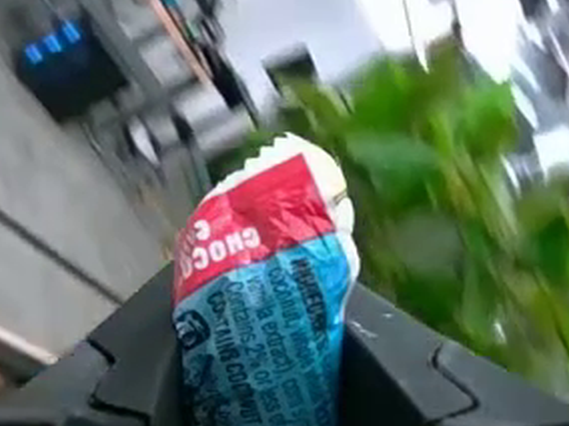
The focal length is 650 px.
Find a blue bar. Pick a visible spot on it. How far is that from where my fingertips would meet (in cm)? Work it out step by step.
Where the fingertips would meet: at (250, 292), depth ~ 11.0 cm
Blue bar: at (251, 393), depth ~ 7.7 cm
Forward = object depth - fingertip depth = 7.7 - 11.0 = -3.3 cm
Right of the fingertips ~ -0.3 cm
Down from the fingertips ~ 0.6 cm
Total distance = sqrt(forward**2 + right**2 + down**2) = sqrt((-3.3)**2 + (-0.3)**2 + 0.6**2) = 3.4 cm
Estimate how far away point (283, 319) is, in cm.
7.7
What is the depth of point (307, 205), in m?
0.080
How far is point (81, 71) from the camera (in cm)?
396.9
